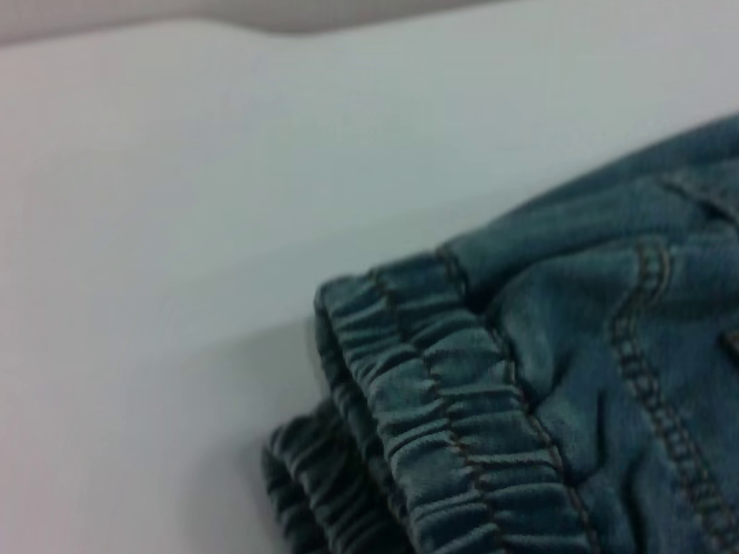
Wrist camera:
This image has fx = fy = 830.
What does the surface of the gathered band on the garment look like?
It is puckered into many small ridges, with lines of dark stitching running along it.

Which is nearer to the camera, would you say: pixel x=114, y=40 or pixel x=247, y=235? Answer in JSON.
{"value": "pixel x=247, y=235"}

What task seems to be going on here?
Handling or folding clothing

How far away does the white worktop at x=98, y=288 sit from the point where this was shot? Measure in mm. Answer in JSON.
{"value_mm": 276}

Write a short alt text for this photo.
A blue denim garment with a gathered elastic edge lies on a plain white surface.

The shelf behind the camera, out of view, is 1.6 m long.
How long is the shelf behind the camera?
The shelf behind the camera is 1.6 m long.

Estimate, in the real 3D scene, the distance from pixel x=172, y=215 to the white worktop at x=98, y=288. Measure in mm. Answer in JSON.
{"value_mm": 37}

